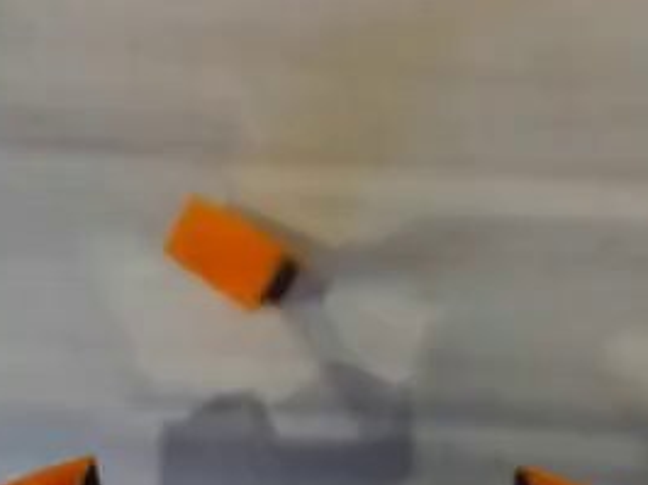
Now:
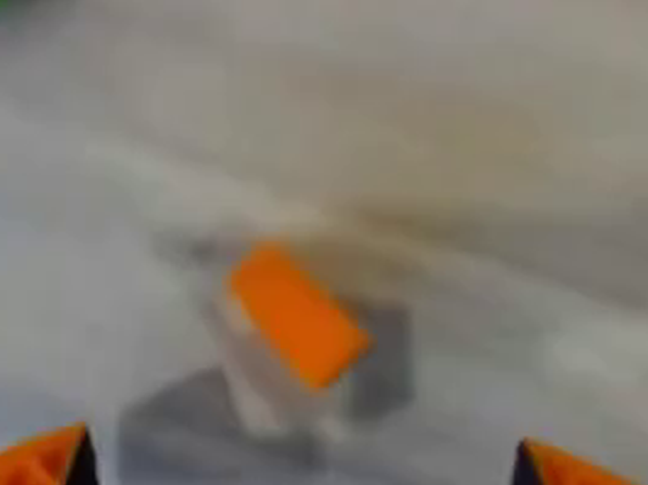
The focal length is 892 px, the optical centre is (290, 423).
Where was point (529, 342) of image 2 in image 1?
[488, 241]
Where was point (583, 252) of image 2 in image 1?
[514, 141]
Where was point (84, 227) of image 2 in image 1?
[44, 252]
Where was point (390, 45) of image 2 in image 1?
out of view
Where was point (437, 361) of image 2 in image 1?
[404, 285]
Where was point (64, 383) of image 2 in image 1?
[65, 401]
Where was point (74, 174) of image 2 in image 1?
[22, 206]
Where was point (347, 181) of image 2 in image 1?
[272, 140]
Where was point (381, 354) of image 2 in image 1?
[349, 293]
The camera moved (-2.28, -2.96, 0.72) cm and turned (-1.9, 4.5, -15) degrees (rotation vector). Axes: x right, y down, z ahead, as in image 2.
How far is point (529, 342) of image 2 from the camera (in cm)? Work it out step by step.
Same point in image 1: (488, 241)
Lens distortion: small
Without the rotation = (488, 241) rotated by (1.9, -4.5, 15) degrees = (461, 262)
Disparity in y = 262 - 342 = -80 px
Pixels from centre = 262 - 423 = -161 px
Depth = (focal length * move down - pixels from centre * move ahead) / disparity = (892 * (-2.96) - (-161) * 0.72) / (-80) = (-2640.32 - (-115.92)) / (-80) = -2524.4 / (-80) = 31.6 cm
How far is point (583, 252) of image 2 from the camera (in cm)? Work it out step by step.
Same point in image 1: (514, 141)
Lens distortion: small
Without the rotation = (514, 141) rotated by (1.9, -4.5, 15) degrees = (511, 173)
Disparity in y = 173 - 252 = -79 px
Pixels from centre = 173 - 423 = -250 px
Depth = (focal length * move down - pixels from centre * move ahead) / disparity = (892 * (-2.96) - (-250) * 0.72) / (-79) = (-2640.32 - (-180)) / (-79) = -2460.32 / (-79) = 31.1 cm
